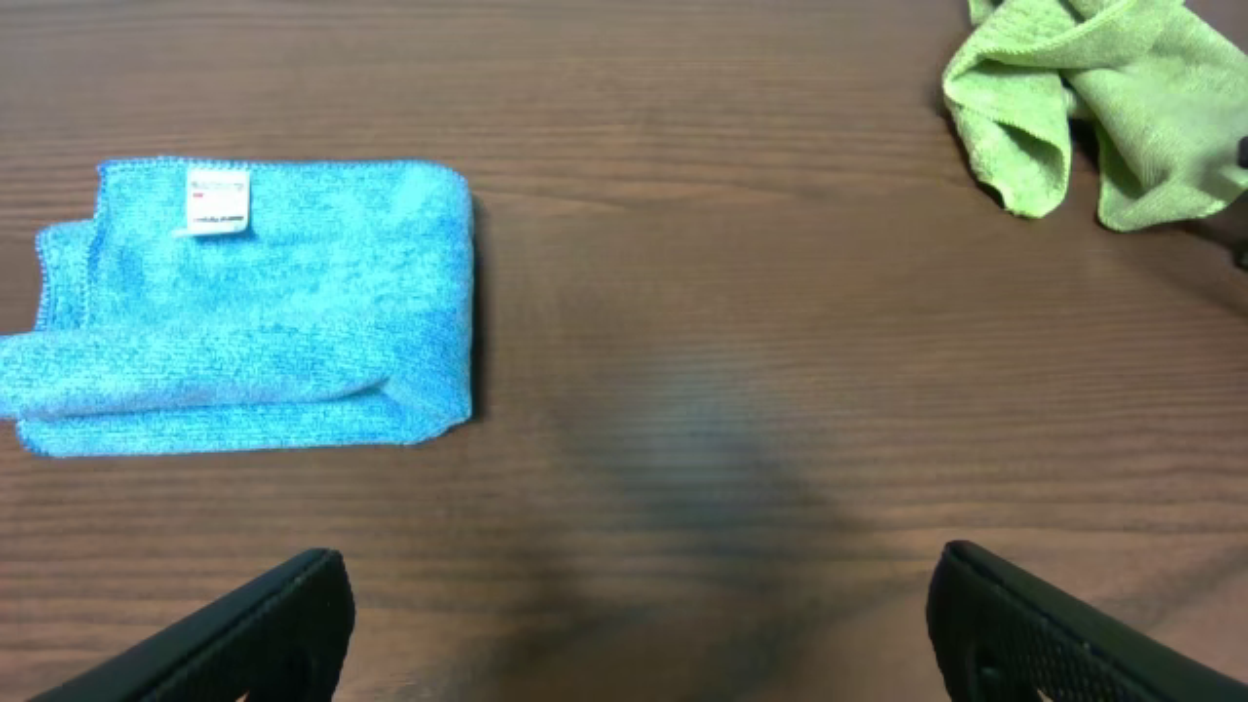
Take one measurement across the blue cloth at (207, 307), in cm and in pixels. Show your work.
Actual size ~ 15.9 cm
Edges: (41, 307), (470, 307)
Apparent size = 470 - 41 = 429 px
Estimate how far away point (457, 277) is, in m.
0.236
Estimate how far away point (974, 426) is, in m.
0.236
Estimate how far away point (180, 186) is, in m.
0.247
